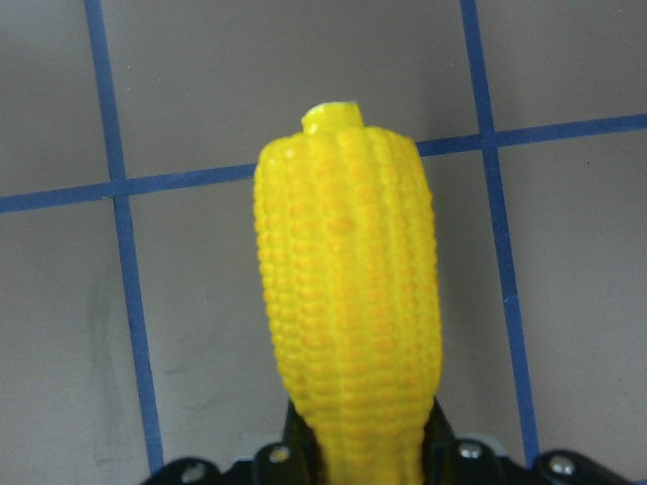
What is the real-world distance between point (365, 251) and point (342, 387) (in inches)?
1.32

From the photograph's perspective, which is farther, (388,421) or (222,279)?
(222,279)

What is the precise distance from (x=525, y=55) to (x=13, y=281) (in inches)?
13.66

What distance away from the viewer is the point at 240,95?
290 millimetres

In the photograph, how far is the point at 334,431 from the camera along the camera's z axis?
118 millimetres

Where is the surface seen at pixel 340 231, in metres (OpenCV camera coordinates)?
(0.004, -0.003, 0.113)

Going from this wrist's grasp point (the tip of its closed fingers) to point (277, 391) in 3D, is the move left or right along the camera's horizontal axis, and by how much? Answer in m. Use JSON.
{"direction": "left", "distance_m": 0.042}

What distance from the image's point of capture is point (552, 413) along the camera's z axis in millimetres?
299

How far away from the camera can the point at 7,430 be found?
0.29m

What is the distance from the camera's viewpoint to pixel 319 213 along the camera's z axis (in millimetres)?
114

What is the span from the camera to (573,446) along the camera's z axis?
0.982ft

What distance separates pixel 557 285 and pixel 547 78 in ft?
0.43

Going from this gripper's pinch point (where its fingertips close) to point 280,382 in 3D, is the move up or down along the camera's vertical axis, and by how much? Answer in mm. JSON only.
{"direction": "down", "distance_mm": 28}

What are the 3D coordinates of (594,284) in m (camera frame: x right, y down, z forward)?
(0.171, 0.025, 0.297)

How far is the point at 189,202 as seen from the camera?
29.0cm

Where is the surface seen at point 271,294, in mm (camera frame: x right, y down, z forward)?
(-14, 13, 122)

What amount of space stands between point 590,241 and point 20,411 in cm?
37.2

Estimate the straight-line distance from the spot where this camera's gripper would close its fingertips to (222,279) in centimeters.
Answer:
15.5

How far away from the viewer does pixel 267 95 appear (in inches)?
11.44

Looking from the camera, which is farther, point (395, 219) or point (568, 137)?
point (568, 137)

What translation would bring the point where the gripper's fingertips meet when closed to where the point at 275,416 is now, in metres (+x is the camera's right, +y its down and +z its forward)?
(-0.043, 0.050, 0.133)

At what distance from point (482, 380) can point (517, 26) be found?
0.22 meters

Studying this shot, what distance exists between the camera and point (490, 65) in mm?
293
